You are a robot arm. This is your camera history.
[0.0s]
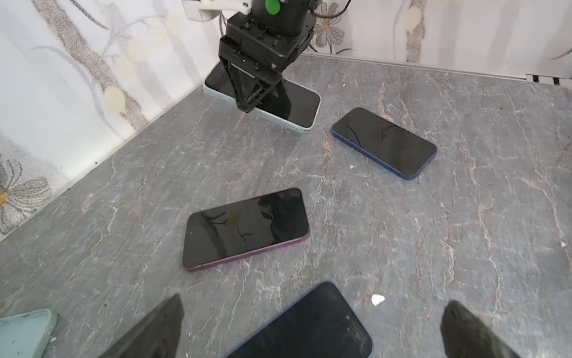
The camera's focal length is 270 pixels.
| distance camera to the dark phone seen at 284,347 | 25 cm. |
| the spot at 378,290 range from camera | 26 cm. |
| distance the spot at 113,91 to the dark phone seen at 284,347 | 50 cm. |
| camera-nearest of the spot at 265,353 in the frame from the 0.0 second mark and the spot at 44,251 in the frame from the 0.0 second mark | The spot at 265,353 in the frame from the 0.0 second mark. |
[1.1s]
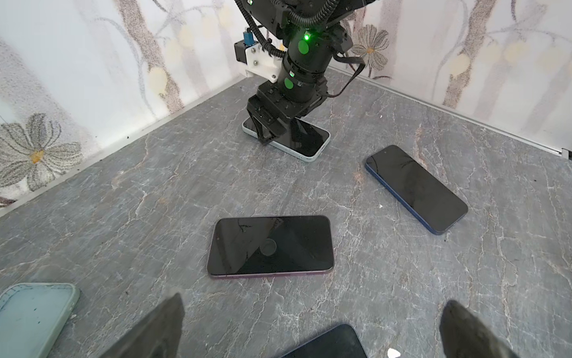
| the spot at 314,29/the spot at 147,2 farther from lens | The spot at 147,2. |
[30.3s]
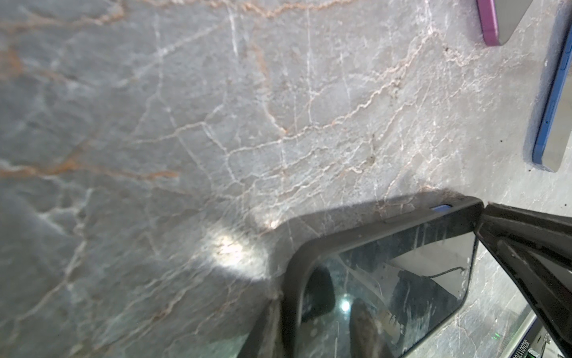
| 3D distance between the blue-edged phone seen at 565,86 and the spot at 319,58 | 27 cm. |
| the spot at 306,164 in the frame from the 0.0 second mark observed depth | 39 cm. |
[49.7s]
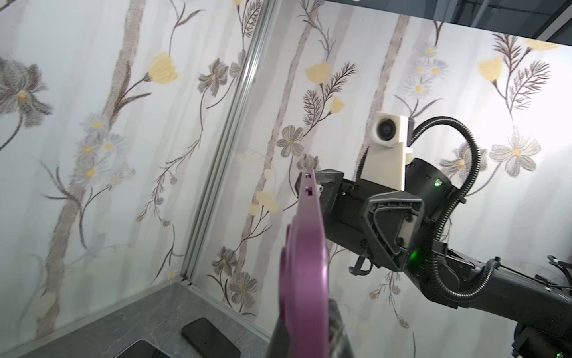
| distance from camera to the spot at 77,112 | 55 cm. |
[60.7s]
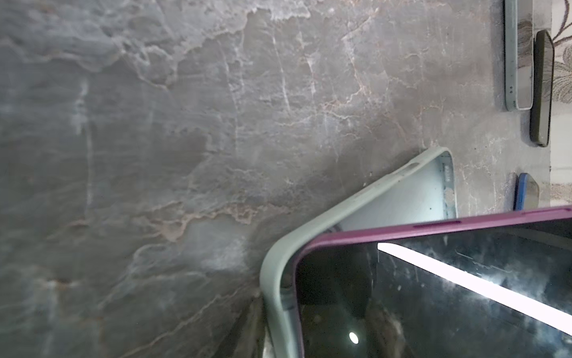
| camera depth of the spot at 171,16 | 8 cm. |
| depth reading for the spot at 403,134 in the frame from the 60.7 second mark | 15 cm. |
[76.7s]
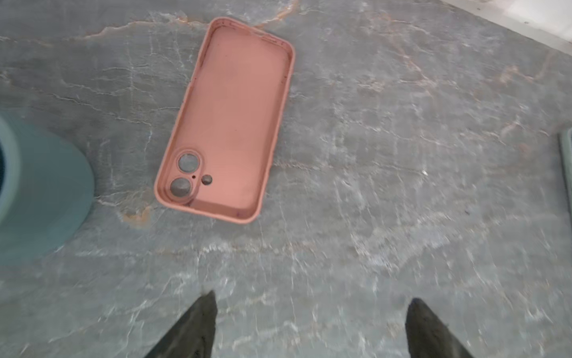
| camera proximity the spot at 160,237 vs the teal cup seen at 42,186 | The teal cup seen at 42,186. |
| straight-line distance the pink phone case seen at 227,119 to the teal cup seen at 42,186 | 11 cm. |
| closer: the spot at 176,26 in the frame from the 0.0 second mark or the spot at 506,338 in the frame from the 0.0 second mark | The spot at 506,338 in the frame from the 0.0 second mark. |
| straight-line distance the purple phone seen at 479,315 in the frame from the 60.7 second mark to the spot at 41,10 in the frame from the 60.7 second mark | 16 cm. |
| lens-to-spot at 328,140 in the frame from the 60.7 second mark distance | 12 cm. |
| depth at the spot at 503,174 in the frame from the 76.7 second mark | 27 cm. |
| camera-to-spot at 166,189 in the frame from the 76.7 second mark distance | 20 cm. |
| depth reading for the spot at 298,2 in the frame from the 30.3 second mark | 8 cm. |
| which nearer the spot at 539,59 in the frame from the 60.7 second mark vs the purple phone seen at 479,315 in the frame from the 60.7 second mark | The purple phone seen at 479,315 in the frame from the 60.7 second mark. |
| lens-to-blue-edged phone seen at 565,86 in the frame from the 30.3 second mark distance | 21 cm. |
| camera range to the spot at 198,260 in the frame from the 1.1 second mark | 34 cm. |
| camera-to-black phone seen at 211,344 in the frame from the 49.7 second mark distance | 70 cm. |
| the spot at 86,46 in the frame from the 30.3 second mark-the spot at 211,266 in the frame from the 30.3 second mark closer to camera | The spot at 86,46 in the frame from the 30.3 second mark. |
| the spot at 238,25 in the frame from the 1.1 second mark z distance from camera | 60 cm. |
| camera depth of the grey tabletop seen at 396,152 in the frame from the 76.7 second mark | 25 cm. |
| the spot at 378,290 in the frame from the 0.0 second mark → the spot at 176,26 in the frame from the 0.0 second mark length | 61 cm. |
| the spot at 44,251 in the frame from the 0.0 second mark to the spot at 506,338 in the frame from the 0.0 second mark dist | 52 cm. |
